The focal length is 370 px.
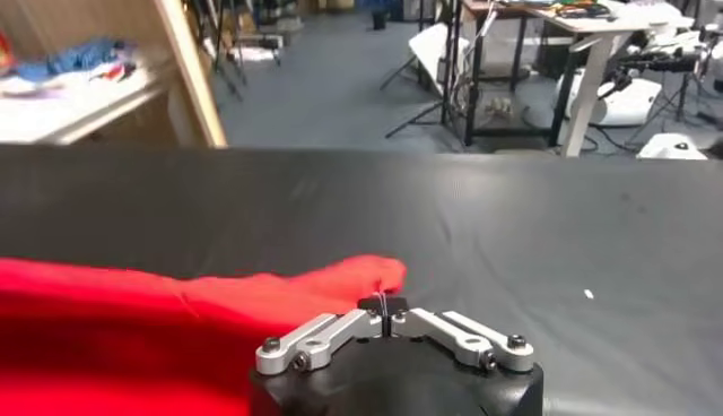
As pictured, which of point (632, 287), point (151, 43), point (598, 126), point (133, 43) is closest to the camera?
point (632, 287)

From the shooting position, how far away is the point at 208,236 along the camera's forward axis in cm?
40.7

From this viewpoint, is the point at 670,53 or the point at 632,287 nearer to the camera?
the point at 632,287

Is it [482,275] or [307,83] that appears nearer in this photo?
[482,275]

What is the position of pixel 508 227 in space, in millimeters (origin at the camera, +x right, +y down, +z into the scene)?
(152, 13, 389)

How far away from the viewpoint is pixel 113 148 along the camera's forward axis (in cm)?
60.3

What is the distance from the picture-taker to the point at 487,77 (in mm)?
3164

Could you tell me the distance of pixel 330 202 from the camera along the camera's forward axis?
44.5 cm

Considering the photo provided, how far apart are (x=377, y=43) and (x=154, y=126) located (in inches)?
158.25

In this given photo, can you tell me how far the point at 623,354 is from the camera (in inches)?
10.57

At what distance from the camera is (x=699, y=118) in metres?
2.368

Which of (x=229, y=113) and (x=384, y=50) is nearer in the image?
(x=229, y=113)

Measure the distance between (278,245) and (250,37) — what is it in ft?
16.498

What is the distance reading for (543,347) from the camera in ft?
0.910

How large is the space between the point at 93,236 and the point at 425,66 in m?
2.865

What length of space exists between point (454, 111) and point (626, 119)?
3.476 feet

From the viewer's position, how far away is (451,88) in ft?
7.314

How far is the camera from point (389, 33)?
16.715ft

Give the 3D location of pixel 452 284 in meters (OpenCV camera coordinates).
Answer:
(0.079, 0.062, 0.332)

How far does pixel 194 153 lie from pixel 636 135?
2.600 metres

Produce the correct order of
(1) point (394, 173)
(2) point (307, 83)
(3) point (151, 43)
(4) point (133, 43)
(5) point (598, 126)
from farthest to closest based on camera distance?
1. (2) point (307, 83)
2. (5) point (598, 126)
3. (3) point (151, 43)
4. (4) point (133, 43)
5. (1) point (394, 173)

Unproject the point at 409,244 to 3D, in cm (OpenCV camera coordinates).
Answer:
(4.6, 3.0, 37.7)

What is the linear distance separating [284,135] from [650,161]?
93.48 inches
